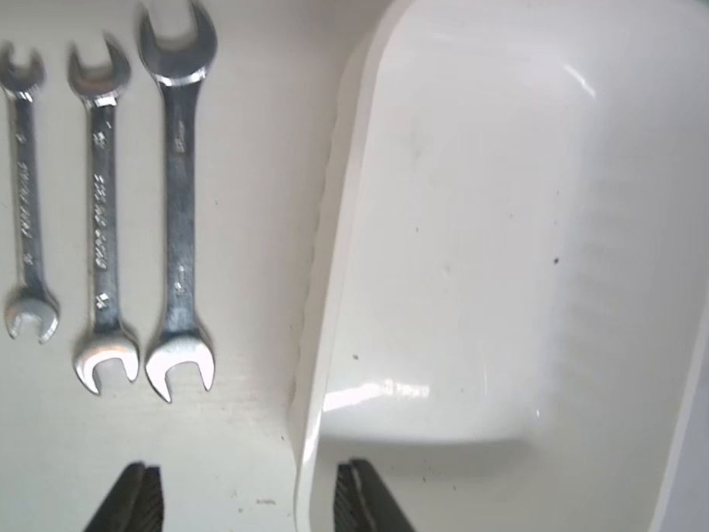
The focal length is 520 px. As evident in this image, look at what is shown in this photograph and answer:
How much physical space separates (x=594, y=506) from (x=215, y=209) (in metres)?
0.22

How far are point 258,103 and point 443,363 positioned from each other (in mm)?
158

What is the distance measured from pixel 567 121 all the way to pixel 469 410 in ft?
0.49

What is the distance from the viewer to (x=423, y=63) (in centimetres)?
25.1

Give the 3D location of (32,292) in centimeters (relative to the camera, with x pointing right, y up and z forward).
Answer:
(-14.8, -1.2, 21.8)

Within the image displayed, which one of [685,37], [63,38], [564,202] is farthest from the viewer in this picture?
[564,202]

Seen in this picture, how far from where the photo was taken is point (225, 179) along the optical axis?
0.23 m

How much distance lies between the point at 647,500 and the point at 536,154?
0.497ft

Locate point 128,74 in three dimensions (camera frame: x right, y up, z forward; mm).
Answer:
(-101, 80, 209)

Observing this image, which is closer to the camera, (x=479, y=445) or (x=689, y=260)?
(x=689, y=260)

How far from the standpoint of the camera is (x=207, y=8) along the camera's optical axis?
214mm

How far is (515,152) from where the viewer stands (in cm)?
27.7

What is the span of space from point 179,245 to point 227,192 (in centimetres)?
3.3

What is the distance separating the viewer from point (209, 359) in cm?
25.0

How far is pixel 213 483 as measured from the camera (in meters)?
0.27

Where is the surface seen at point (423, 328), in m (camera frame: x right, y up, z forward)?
(0.032, -0.028, 0.284)

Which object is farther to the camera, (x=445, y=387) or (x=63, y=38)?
(x=445, y=387)

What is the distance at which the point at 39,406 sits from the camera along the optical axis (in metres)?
0.23

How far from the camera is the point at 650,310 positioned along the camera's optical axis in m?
0.27

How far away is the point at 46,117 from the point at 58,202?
0.04 meters

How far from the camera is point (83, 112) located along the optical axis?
0.678 feet

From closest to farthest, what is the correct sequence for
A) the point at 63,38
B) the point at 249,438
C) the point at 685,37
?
1. the point at 63,38
2. the point at 685,37
3. the point at 249,438

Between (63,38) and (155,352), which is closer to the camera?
(63,38)
